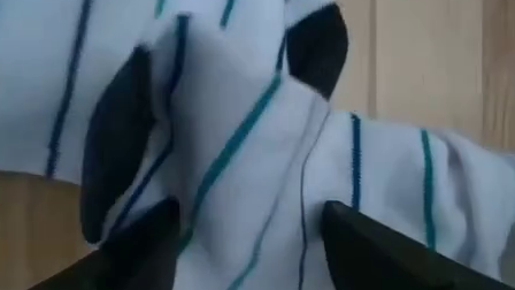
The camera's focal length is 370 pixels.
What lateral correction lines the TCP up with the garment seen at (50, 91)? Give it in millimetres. 50 left
